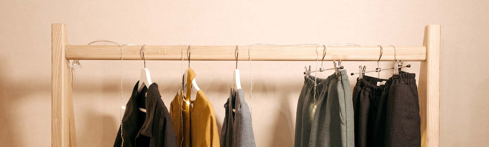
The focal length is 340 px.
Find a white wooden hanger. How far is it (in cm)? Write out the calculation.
Position in the image: (143, 78)
Edges: (142, 111), (145, 44)
Size in the image = √((145 − 142)² + (111 − 44)²) = 67 px
Physical size ≈ 18.4 cm
Depth = focal length × physical size / size in the image = 340 × 18.4 / 67 = 93.4 cm
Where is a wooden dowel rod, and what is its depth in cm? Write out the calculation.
Position in the image: (254, 52)
Edges: (66, 52), (425, 55)
Size in the image = √((425 − 66)² + (55 − 52)²) = 359 px
Physical size ≈ 100.9 cm
Depth = focal length × physical size / size in the image = 340 × 100.9 / 359 = 95.6 cm
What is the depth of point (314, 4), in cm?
128.8
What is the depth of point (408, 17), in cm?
129.5
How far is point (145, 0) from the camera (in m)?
1.264
